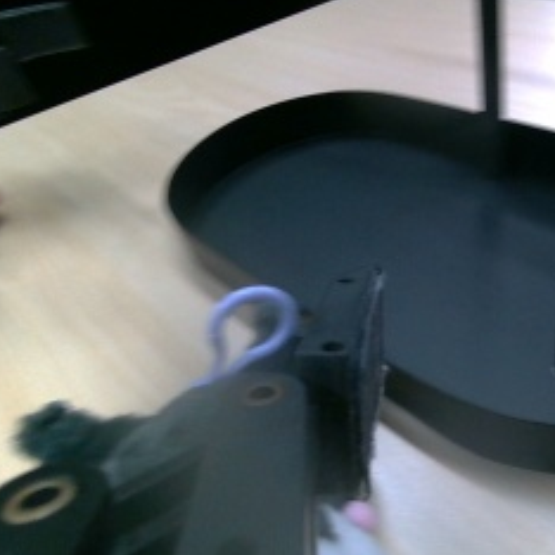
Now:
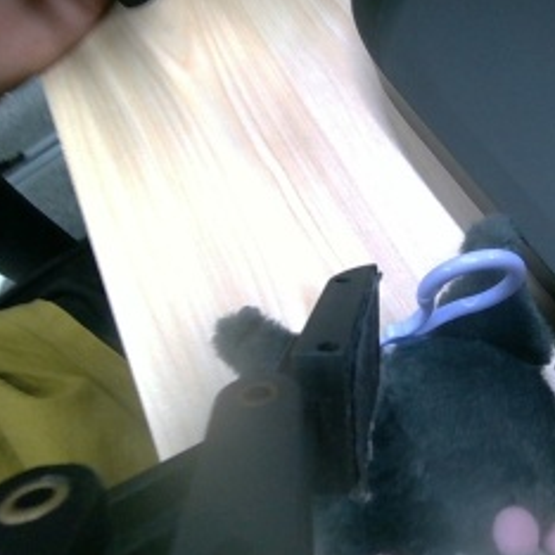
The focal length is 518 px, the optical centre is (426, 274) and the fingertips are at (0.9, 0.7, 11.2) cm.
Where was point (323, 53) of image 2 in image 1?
[145, 250]
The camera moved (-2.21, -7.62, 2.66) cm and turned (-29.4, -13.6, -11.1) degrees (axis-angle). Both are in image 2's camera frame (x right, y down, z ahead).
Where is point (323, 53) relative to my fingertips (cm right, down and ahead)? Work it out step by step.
Same point in image 1: (145, 250)
Lens distortion: small
With the camera's turn undone = (145, 250) rotated by (29.4, 13.6, 11.1) degrees = (290, -83)
Parallax in y = -83 - 53 = -136 px
Pixels from centre = -83 - 274 = -357 px
Depth = (focal length * move down - pixels from centre * move ahead) / parallax = (518 * (-7.62) - (-357) * 2.66) / (-136) = (-3947.16 - (-949.62)) / (-136) = -2997.54 / (-136) = 22.0 cm
Right of the camera = (x - centre x) * depth / focal length = (323 - 426) * 22.0 / 518 = -4.4 cm
Down from the camera = (y - centre y) * depth / focal length = (53 - 274) * 22.0 / 518 = -9.4 cm
Offset = (right, down, depth) - fingertips = (-4.4, -9.4, 22.0) - (0.9, 0.7, 11.2) = (-5.3, -10.1, 10.8) cm
Between the fingers? no
